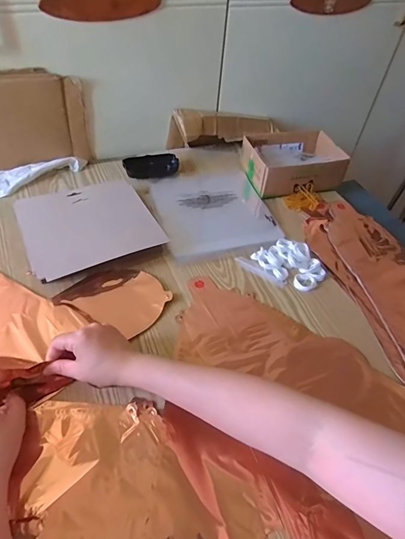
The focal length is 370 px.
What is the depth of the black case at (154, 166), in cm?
75.9
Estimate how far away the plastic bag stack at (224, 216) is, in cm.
69.5
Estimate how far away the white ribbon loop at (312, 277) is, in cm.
59.4
